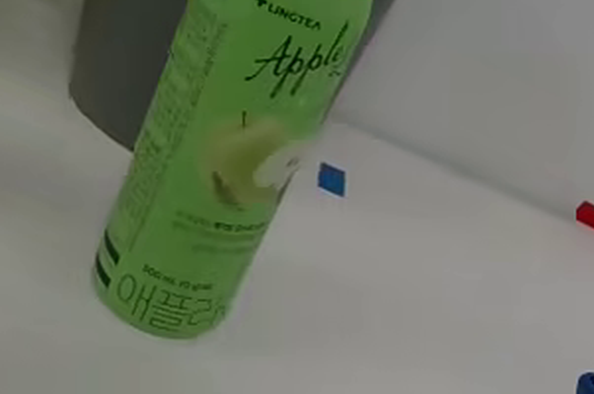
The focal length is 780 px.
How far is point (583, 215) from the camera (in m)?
0.642
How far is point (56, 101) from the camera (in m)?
0.456
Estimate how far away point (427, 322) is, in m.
0.419
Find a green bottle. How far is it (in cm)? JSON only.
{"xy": [273, 18], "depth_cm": 25.6}
